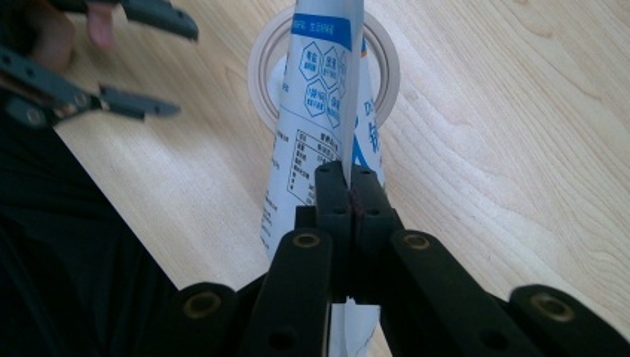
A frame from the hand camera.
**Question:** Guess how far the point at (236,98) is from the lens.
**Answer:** Around 25.7 centimetres

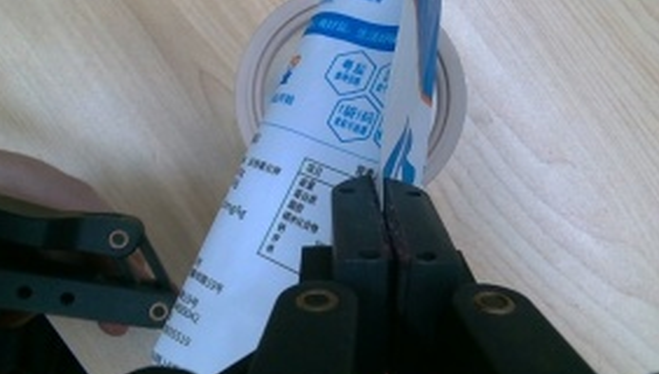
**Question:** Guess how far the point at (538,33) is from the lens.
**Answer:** Around 27.0 centimetres

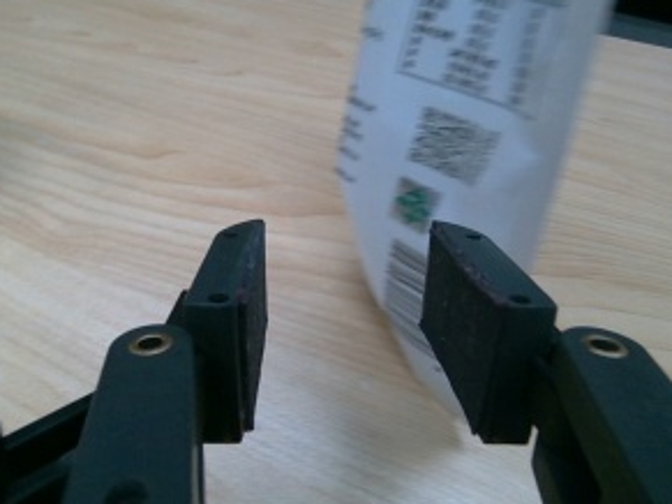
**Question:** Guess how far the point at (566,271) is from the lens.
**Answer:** Around 21.3 centimetres

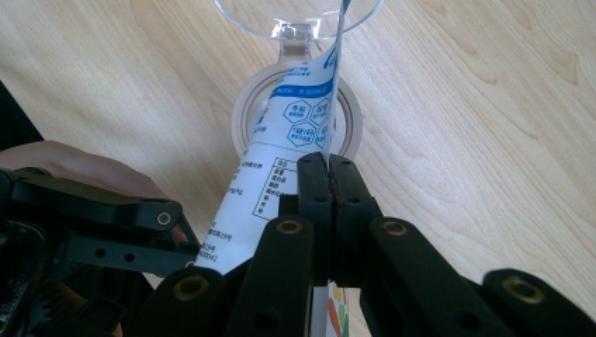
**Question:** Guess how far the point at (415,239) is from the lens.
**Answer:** Around 6.9 centimetres

